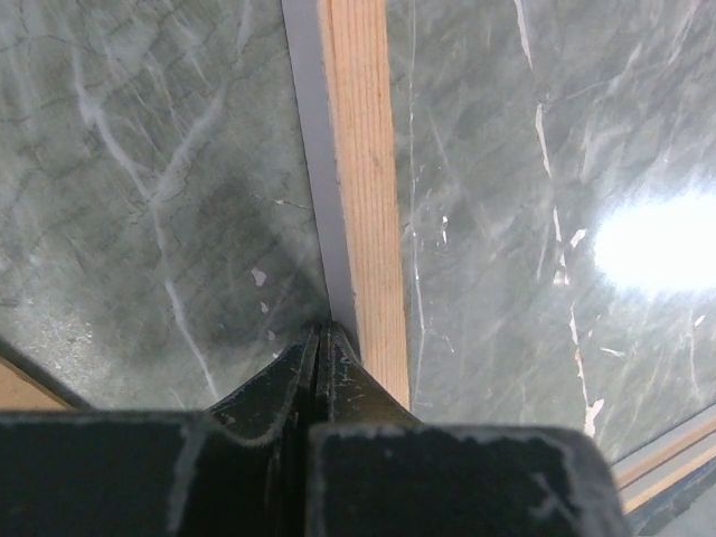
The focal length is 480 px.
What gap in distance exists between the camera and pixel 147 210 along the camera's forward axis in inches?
4.43

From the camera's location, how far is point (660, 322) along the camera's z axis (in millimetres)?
258

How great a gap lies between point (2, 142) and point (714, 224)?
282 millimetres

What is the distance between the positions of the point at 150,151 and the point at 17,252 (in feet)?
0.120

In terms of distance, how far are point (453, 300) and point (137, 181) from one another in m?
0.112

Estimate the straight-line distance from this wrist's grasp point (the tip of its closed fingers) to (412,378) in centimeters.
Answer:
5.3

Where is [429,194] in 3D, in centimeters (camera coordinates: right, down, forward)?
(2.2, -2.3, 14.9)

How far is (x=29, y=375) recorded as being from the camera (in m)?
0.117

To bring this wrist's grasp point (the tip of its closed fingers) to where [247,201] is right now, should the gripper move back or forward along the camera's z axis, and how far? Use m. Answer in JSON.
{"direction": "back", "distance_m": 0.026}

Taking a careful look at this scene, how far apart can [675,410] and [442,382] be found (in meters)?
0.223

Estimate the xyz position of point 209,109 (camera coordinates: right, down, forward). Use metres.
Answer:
(-0.034, -0.036, 0.109)

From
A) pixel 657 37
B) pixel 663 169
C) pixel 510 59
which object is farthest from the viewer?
pixel 663 169

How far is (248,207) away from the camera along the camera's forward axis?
4.87 inches

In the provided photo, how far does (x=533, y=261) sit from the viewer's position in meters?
0.186

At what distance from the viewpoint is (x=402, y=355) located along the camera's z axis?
0.168 meters

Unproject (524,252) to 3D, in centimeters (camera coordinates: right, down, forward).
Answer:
(6.2, -0.6, 18.1)

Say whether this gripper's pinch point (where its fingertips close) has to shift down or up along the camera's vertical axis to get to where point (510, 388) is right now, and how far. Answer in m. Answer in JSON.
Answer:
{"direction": "down", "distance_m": 0.036}

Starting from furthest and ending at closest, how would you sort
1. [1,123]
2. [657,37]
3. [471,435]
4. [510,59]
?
[657,37] > [510,59] > [1,123] > [471,435]

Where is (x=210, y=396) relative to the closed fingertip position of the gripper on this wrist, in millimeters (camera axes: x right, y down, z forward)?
(-34, 21, -4)

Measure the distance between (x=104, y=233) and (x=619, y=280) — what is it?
0.208 meters

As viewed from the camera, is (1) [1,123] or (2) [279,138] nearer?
(1) [1,123]

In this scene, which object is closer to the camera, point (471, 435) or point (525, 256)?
point (471, 435)

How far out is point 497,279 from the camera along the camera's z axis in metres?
0.181

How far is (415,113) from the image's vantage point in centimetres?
13.4

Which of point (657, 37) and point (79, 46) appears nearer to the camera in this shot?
point (79, 46)

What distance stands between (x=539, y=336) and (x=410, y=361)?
6.7 centimetres

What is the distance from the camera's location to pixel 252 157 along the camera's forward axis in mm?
118
